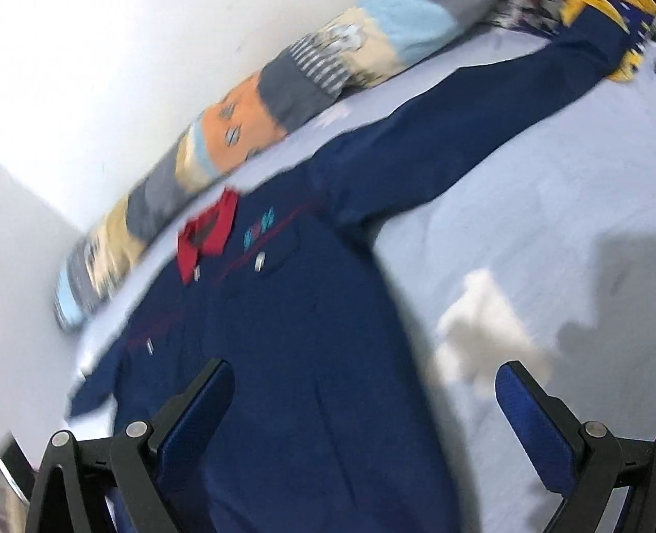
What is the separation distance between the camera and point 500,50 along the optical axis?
0.391m

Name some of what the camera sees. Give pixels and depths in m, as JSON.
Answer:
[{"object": "jacket", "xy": [305, 381], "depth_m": 0.238}]

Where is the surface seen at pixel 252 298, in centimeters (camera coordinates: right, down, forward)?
(-8.1, 3.4, 33.3)

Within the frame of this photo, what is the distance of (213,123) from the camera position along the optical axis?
622mm

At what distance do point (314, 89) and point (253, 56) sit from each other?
61.0cm

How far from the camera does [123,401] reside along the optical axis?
0.395 meters

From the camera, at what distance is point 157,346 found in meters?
0.402

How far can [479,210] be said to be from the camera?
0.244 metres

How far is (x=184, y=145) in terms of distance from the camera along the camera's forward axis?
0.650 m

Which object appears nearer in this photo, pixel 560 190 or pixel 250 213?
pixel 560 190

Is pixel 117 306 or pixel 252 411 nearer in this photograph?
pixel 252 411

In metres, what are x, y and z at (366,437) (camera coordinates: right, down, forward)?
(0.022, 0.111, 0.184)

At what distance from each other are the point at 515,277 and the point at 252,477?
258mm

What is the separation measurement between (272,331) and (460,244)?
182mm

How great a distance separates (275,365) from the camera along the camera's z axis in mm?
265

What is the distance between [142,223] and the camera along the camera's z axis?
0.718 meters

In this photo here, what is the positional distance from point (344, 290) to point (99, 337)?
790mm

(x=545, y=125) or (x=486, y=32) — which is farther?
(x=486, y=32)
